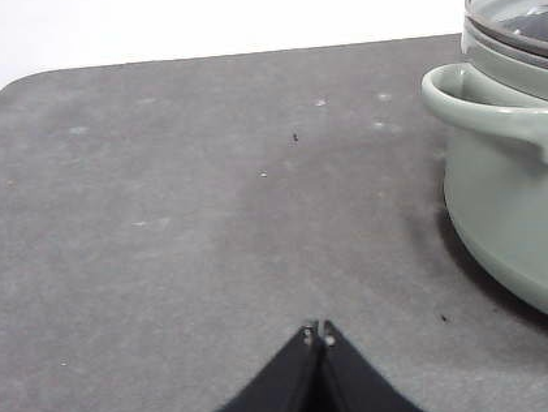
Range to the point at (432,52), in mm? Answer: 689 millimeters, roughly.
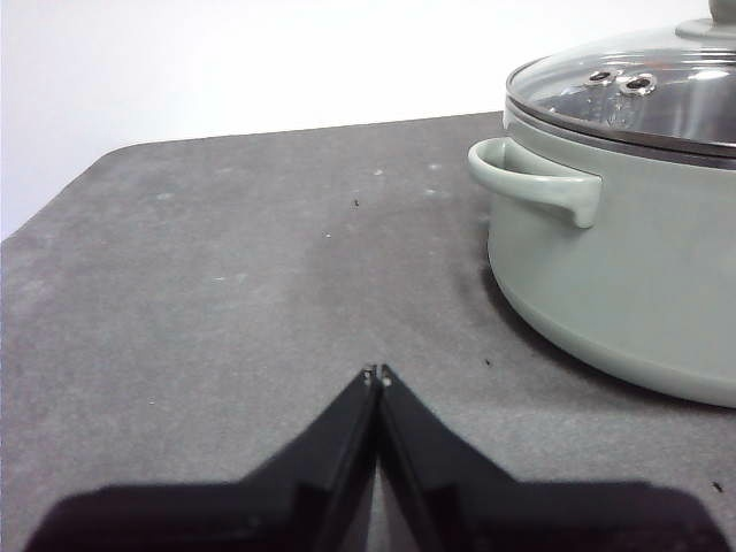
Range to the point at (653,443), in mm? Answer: 253 millimeters, roughly.
